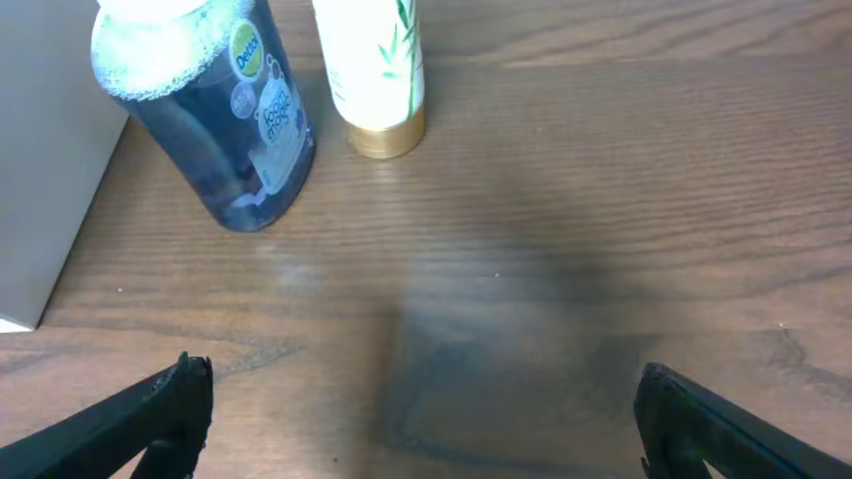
The bottle seen at <191, 67> lies roughly 13.7 centimeters from the fingertips.
